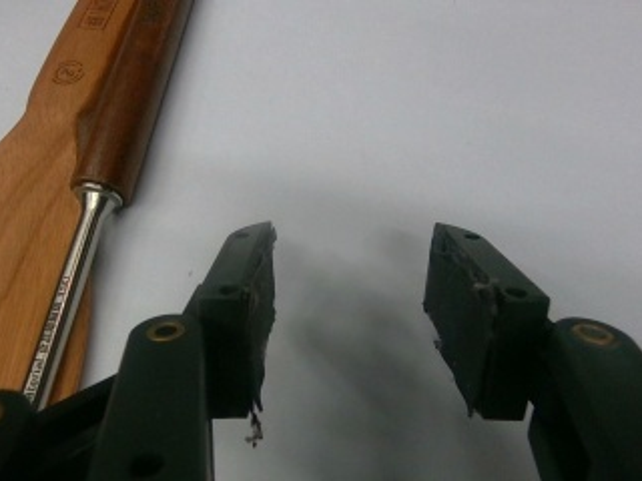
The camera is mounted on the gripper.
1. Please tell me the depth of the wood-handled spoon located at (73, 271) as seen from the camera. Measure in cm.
11.6 centimeters.
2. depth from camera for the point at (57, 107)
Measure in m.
The point at (57, 107) sits about 0.146 meters away.
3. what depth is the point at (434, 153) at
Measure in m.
Roughly 0.144 meters from the viewpoint.
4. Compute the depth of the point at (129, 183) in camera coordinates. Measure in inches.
Somewhere near 5.1 inches.
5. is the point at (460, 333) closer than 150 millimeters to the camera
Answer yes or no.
yes
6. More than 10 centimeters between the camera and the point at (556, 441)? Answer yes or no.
no
